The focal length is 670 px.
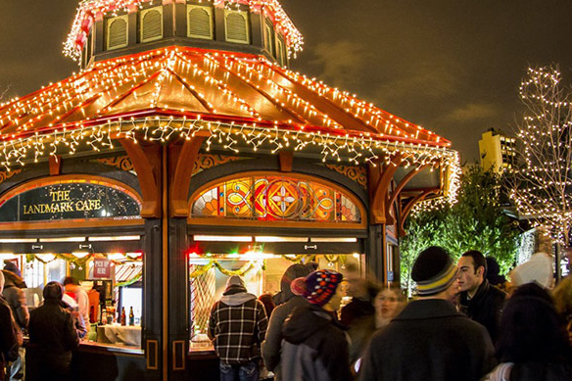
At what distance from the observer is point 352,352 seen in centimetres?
575

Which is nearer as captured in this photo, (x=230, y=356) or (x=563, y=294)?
(x=563, y=294)

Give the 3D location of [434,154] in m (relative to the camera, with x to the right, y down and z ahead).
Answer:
(1.77, -0.45, 8.89)

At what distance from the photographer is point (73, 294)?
9113 millimetres

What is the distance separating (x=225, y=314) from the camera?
281 inches

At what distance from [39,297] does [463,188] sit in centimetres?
2614

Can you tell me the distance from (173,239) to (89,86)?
2.63m

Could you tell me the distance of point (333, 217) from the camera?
8.80 metres

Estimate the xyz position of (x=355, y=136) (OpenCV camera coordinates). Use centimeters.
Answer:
(75, -63, 810)

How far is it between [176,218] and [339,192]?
2.35 metres

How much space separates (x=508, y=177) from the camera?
140 ft

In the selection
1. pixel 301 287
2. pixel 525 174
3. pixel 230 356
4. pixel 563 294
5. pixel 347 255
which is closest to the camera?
pixel 563 294

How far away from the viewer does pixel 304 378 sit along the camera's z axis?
4631 millimetres

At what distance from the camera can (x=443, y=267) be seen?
3.72m

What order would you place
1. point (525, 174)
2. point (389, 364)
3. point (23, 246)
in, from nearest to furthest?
point (389, 364) → point (23, 246) → point (525, 174)

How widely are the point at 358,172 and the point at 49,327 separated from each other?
4.42m

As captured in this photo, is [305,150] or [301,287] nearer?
[301,287]

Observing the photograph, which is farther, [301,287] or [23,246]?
[23,246]

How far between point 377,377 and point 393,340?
0.22m

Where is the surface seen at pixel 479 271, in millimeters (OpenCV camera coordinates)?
(1577, 689, 6120)

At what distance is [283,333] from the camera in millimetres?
4858

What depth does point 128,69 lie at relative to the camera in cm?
905

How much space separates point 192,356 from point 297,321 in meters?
3.21
